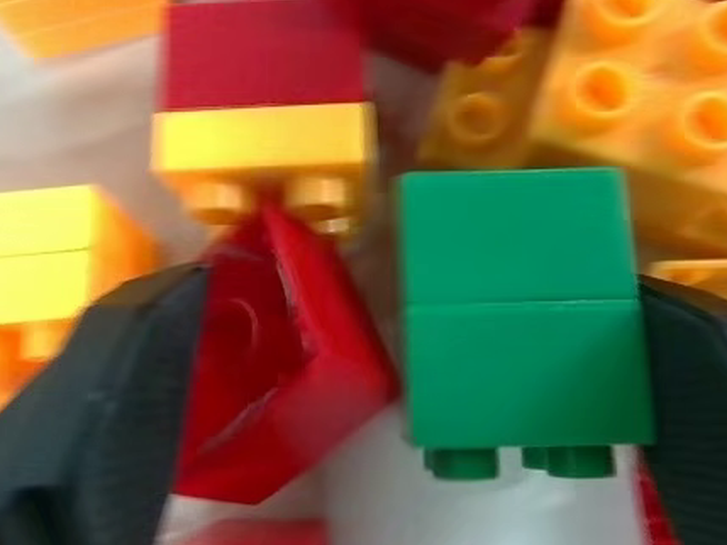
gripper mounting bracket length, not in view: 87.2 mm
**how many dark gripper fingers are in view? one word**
Two

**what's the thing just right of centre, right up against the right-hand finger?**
green toy bricks, stacked

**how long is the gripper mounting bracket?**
87.2 mm

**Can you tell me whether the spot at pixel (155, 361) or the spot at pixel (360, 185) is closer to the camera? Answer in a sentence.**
Looking at the spot at pixel (155, 361) and the spot at pixel (360, 185), what sits nearer the lens is the spot at pixel (155, 361).

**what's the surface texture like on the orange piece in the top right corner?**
It has raised round studs with hollow centres.

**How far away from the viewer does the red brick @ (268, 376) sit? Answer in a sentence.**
The depth of the red brick @ (268, 376) is 10.0 centimeters.

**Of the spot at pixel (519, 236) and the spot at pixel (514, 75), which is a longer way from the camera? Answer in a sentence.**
Of the spot at pixel (519, 236) and the spot at pixel (514, 75), the one farther from the camera is the spot at pixel (514, 75).

